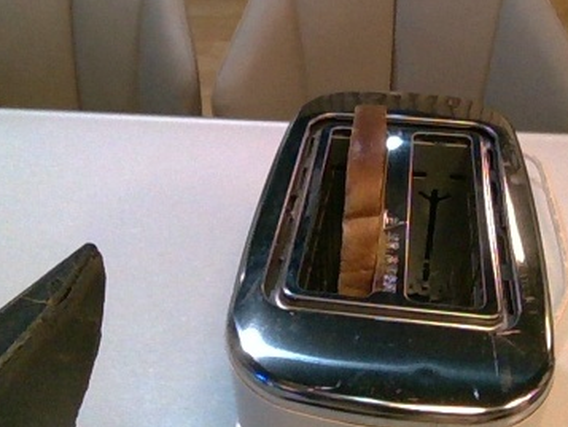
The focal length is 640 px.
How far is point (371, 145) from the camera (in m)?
0.33
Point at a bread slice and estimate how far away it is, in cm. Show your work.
Location: (363, 201)
Endpoints: (345, 198), (383, 201)
Size in pixels = sqrt((383 - 345)**2 + (201 - 198)**2) = 38 px
Physical size ~ 1.9 cm
Distance = focal length * physical size / size in pixels = 640 * 1.9 / 38 = 32.0 cm
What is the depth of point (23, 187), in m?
0.68
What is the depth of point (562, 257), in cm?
57.1
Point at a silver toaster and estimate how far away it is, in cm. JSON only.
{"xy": [400, 297], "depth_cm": 29.7}
